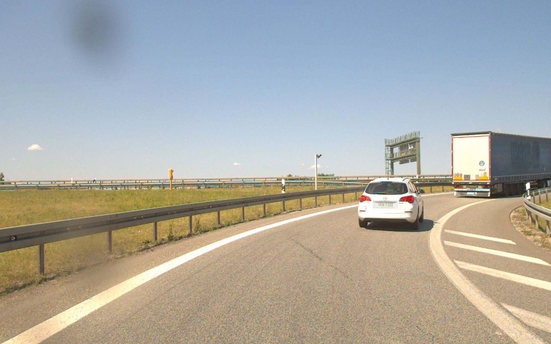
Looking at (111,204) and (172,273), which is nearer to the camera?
(172,273)

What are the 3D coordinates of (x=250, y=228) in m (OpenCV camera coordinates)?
(-0.70, 1.52, 14.83)

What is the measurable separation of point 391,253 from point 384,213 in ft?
13.2

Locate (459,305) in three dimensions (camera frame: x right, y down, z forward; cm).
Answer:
(225, 156, 635)

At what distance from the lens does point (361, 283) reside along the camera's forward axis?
7593 mm

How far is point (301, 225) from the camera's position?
15.8 m

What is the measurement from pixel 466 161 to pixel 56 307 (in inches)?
1220

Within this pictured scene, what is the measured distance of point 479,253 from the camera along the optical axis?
10838 mm

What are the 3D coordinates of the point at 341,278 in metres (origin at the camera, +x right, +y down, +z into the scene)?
(1.01, 1.55, 7.99)

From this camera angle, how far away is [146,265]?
8605 mm

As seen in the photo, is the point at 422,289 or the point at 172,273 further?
the point at 172,273

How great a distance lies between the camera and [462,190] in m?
33.5

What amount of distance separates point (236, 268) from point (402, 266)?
2.88 m

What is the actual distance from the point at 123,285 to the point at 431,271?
494cm

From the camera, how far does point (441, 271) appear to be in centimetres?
865

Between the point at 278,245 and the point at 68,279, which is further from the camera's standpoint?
the point at 278,245

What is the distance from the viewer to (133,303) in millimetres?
6155

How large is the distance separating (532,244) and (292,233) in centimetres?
591

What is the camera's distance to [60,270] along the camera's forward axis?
8197 mm

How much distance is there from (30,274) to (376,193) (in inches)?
377

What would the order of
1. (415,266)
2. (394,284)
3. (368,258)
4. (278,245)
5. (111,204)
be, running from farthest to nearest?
1. (111,204)
2. (278,245)
3. (368,258)
4. (415,266)
5. (394,284)

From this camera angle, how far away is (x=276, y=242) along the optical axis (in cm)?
1188

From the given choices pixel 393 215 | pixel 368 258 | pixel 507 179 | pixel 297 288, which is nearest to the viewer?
pixel 297 288
